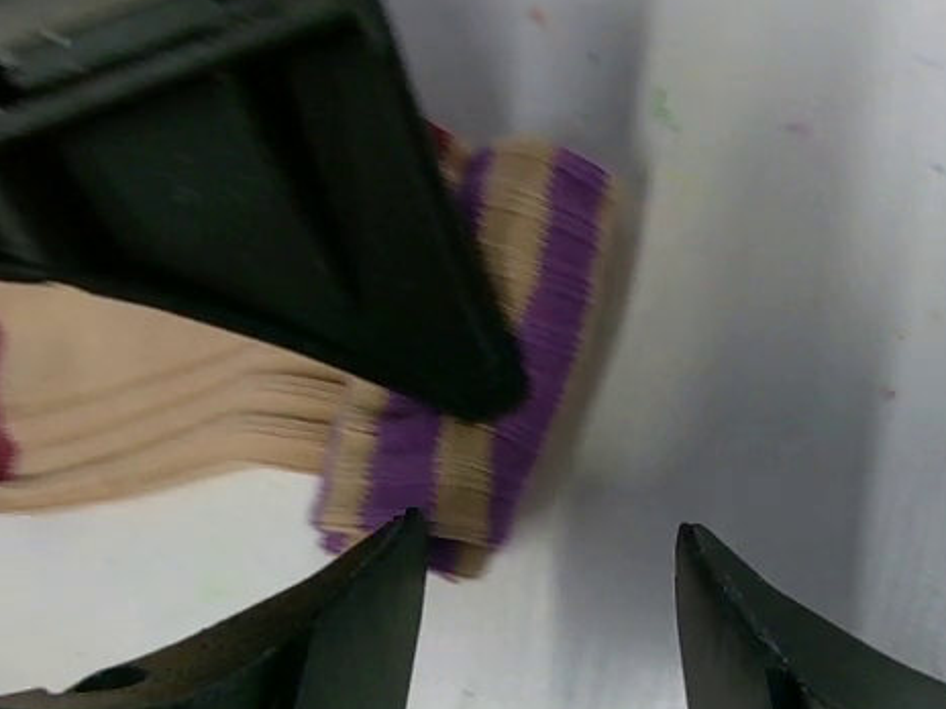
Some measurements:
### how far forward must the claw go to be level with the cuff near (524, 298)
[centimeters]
Approximately 3.7 cm.

